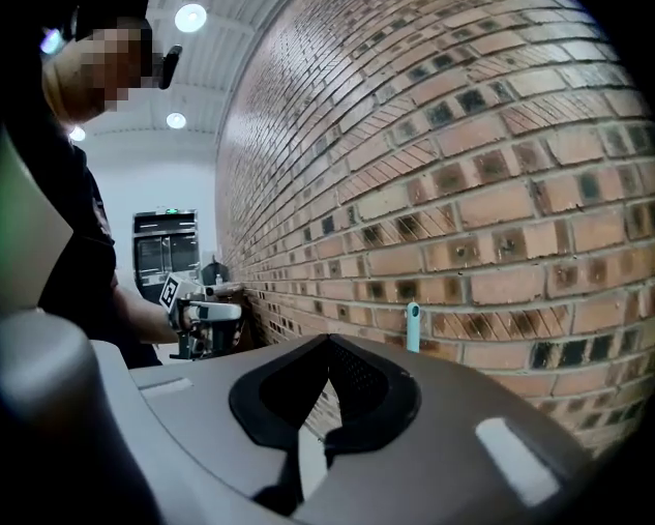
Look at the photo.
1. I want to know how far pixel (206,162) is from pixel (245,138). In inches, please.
About 174.8 inches, straight-line.
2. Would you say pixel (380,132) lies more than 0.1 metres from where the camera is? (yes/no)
yes
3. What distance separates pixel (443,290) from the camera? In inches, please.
Looks like 8.9 inches.
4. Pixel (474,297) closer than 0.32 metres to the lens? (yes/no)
yes
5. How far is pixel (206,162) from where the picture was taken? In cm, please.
359.4 centimetres.
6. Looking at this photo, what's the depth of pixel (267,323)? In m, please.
The depth is 0.979 metres.
